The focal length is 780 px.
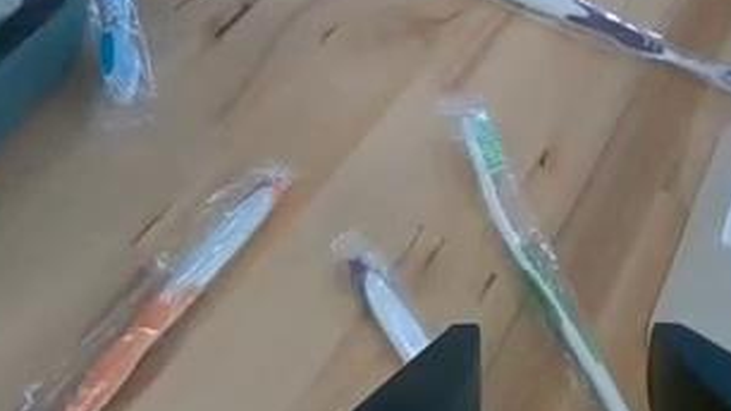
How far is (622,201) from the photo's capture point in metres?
0.364

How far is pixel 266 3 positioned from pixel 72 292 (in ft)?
0.532

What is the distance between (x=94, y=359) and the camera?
278 millimetres

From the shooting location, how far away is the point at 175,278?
29.5cm

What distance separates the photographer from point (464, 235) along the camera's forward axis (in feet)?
1.099

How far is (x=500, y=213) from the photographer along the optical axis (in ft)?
1.116

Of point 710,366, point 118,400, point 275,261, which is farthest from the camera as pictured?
point 275,261

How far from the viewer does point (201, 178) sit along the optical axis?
32.2cm

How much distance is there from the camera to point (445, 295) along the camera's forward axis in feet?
1.044

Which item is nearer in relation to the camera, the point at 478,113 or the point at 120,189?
the point at 120,189

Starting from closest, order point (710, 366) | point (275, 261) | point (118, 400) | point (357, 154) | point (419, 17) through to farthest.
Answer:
point (710, 366)
point (118, 400)
point (275, 261)
point (357, 154)
point (419, 17)

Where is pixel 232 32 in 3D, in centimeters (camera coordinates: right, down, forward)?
(-5.7, -7.8, 36.4)

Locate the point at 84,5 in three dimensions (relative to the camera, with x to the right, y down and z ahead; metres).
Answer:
(-0.099, -0.072, 0.301)

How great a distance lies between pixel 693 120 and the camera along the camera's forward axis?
0.405 metres

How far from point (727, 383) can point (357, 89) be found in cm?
29.7

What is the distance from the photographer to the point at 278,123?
0.344 metres

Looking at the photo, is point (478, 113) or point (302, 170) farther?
point (478, 113)

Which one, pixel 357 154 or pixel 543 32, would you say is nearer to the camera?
pixel 357 154

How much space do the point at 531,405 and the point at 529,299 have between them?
0.152 ft

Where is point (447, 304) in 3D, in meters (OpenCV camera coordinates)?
(0.034, 0.041, 0.316)

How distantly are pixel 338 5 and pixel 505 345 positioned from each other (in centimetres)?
18.5

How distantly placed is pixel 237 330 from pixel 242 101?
0.104m

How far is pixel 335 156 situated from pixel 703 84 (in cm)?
22.6
